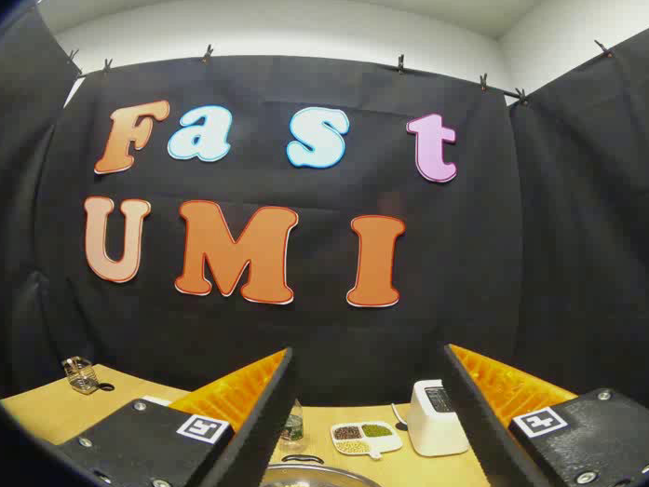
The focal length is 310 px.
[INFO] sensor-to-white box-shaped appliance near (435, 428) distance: 42.3 cm
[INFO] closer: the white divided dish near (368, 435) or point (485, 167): The white divided dish near (368, 435)
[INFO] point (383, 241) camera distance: 87.8 cm
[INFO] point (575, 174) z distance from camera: 71.5 cm
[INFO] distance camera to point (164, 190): 82.9 cm
